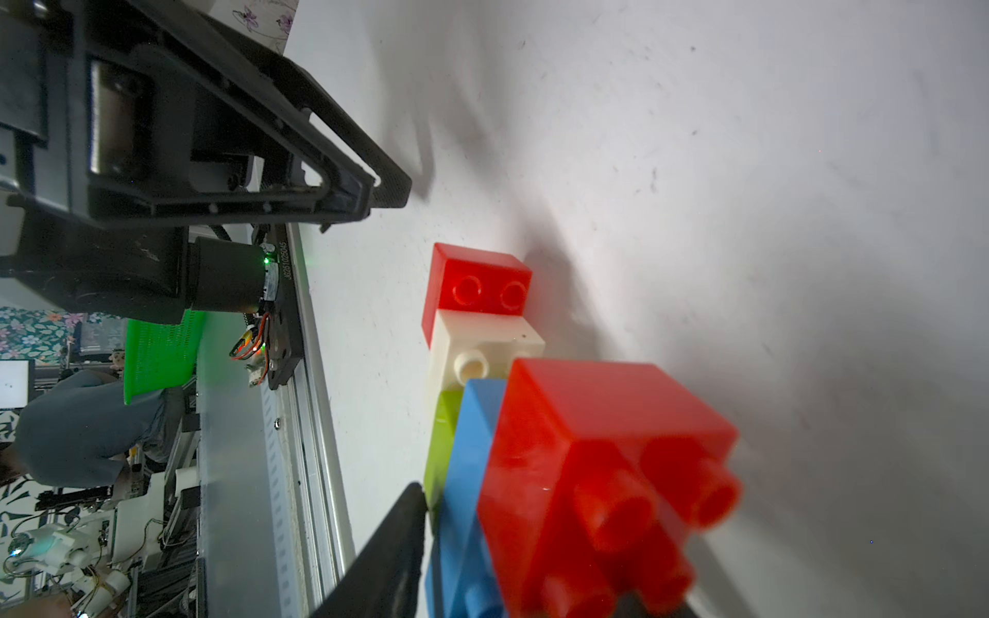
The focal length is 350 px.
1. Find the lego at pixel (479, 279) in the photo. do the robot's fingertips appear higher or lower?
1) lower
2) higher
1)
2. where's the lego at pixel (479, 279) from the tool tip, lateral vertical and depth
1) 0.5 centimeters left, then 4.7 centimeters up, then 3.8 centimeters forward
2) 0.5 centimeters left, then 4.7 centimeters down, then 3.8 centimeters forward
1)
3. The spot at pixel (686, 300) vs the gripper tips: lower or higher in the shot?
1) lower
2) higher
2)
